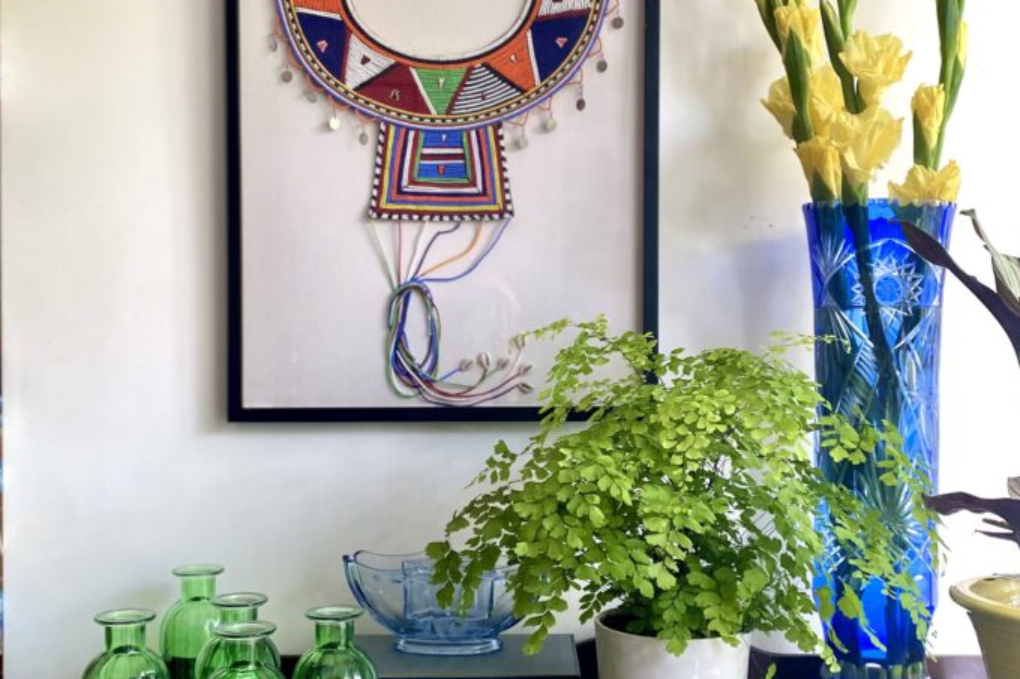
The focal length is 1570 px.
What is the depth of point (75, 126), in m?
1.329
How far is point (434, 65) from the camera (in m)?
1.322
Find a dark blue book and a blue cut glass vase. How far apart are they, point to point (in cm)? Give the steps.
Dark blue book: pixel (477, 675), depth ≈ 119.0 cm
Blue cut glass vase: pixel (878, 390), depth ≈ 122.0 cm
Difference in the image plane ≈ 37.8 cm
Depth difference = 122.0 - 119.0 = 3.0 cm
Straight-line distance = √(difference in the image plane² + depth difference²) = √(37.8² + 3.0²) = 37.9 cm
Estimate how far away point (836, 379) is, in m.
1.236
